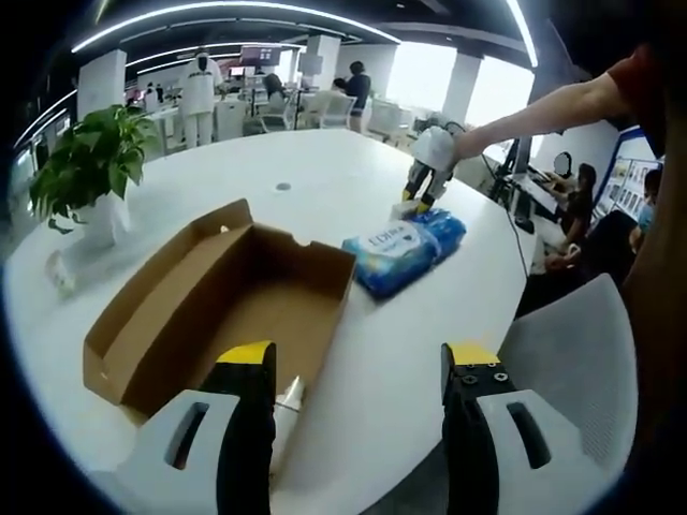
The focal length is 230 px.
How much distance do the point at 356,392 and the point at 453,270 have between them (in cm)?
30.2

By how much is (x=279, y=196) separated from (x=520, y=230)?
781 millimetres

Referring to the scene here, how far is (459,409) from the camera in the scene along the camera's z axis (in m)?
0.061

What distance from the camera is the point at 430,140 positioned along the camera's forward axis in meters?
0.340

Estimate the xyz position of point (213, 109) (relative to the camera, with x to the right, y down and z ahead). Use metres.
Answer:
(-1.634, -1.622, 1.901)

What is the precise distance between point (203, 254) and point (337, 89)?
3.446m

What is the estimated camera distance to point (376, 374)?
9.91 inches

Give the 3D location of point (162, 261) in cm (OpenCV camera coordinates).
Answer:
(-30.2, 1.9, 26.6)

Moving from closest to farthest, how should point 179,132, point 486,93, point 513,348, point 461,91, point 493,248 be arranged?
point 513,348 < point 493,248 < point 179,132 < point 486,93 < point 461,91

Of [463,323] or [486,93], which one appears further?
[486,93]

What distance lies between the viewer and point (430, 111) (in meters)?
4.144

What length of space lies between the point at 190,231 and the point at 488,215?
0.826 meters

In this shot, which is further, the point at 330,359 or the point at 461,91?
the point at 461,91

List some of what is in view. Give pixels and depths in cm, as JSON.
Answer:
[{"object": "white desk", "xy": [322, 193], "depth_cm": 56.1}]

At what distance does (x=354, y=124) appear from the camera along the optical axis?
10.169ft

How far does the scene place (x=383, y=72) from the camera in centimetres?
433.5

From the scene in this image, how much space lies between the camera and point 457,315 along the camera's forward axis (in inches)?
13.39

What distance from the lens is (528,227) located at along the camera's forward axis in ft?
2.144
